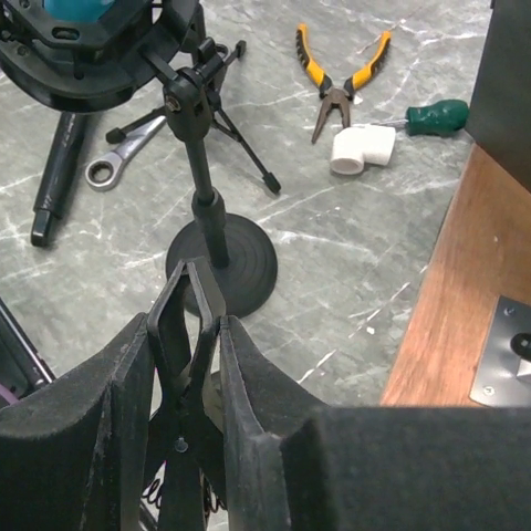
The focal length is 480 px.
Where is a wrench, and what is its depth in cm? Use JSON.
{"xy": [106, 168], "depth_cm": 53.0}
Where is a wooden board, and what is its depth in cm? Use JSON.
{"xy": [510, 253], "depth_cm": 44.4}
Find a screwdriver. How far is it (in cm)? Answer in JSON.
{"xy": [438, 118], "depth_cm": 48.6}
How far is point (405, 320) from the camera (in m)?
0.446
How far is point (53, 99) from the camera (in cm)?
22.1
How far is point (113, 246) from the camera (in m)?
0.499
